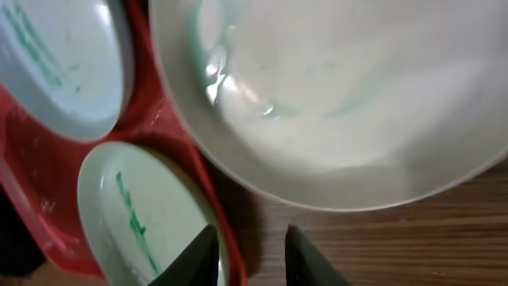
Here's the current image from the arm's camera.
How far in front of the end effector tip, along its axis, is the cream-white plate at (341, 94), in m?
0.060
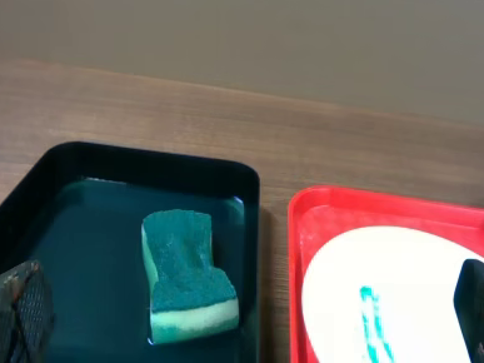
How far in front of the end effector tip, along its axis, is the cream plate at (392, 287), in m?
0.162
